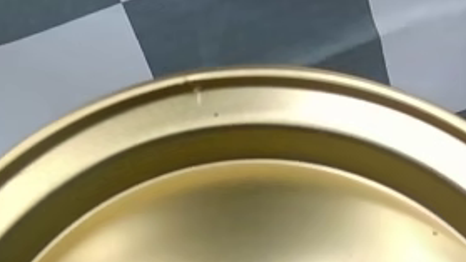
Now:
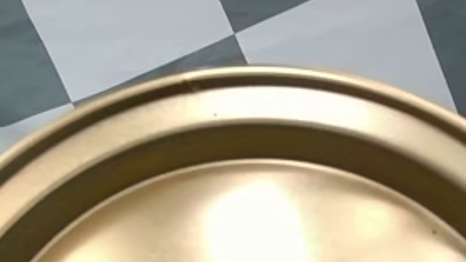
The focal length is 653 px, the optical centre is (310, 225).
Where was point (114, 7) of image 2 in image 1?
out of view
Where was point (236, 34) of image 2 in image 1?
out of view
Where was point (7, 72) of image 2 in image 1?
out of view
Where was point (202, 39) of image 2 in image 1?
out of view
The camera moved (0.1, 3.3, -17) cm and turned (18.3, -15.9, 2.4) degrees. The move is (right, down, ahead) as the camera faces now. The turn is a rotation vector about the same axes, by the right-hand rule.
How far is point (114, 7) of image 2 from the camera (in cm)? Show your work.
In image 1: out of view, so can't triangulate
Depth by eye ≈ 55.9 cm
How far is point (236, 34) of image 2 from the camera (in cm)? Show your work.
In image 1: out of view, so can't triangulate
Depth by eye ≈ 58.4 cm
